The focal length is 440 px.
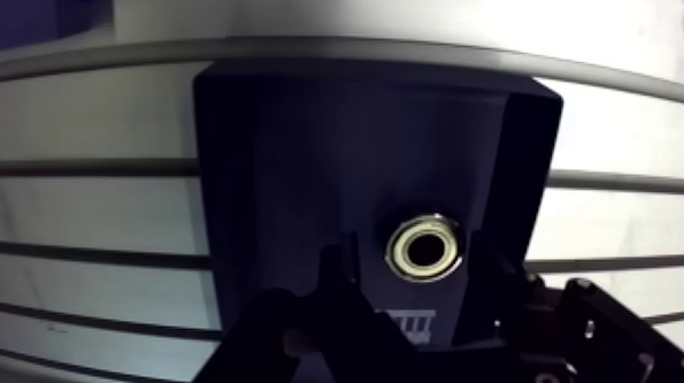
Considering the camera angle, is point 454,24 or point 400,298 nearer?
point 454,24

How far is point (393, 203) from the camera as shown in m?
0.183

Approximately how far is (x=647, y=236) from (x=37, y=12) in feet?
1.002

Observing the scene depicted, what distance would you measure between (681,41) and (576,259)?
12.5 centimetres

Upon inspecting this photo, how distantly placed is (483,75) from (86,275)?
217 millimetres

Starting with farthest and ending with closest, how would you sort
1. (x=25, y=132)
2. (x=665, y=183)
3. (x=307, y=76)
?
1. (x=665, y=183)
2. (x=25, y=132)
3. (x=307, y=76)

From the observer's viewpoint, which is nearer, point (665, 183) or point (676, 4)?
point (676, 4)

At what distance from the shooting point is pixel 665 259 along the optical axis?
8.46 inches

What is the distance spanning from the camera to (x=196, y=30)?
154mm

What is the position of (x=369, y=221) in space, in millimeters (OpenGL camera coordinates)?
(12, -13, -186)

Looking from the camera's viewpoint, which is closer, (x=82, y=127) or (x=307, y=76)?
(x=307, y=76)

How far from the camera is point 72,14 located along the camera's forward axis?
0.136 metres

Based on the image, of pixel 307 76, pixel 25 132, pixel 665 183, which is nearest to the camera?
pixel 307 76

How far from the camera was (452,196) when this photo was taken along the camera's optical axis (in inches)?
7.15

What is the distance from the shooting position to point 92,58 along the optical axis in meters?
0.160

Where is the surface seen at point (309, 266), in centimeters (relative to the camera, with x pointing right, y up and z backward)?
(-1.4, -3.4, -19.6)

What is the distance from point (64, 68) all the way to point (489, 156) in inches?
7.34

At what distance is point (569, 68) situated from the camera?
16.6cm

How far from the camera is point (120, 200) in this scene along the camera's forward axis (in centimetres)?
18.7

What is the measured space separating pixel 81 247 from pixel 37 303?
0.208 ft

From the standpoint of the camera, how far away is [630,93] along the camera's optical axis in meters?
0.167

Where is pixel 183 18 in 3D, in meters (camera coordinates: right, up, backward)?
(-0.060, 0.066, -0.152)

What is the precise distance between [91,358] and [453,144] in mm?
251
